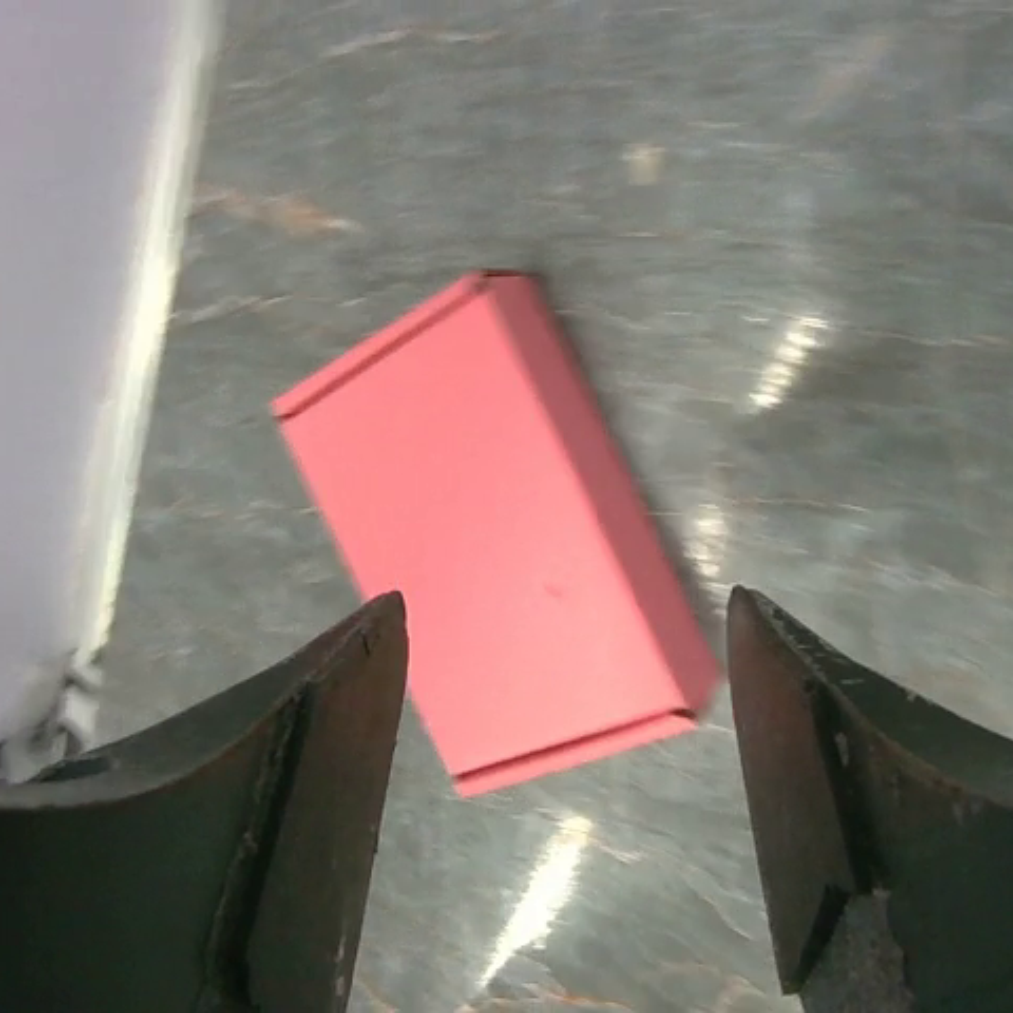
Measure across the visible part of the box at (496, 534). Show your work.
Real span ≈ 12.8 cm
Edges: (393, 326), (605, 755)
Apparent span = √((605 − 393)² + (755 − 326)²) = 479 px
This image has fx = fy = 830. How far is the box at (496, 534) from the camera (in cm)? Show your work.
Distance from the camera = focal length × real span ÷ apparent span = 830 × 12.8 ÷ 479 = 22.2 cm
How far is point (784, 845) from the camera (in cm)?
11.3
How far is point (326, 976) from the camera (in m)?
0.104
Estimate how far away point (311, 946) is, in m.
0.098
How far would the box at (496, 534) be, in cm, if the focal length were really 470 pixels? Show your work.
Distance from the camera = focal length × real span ÷ apparent span = 470 × 12.8 ÷ 479 = 12.6 cm
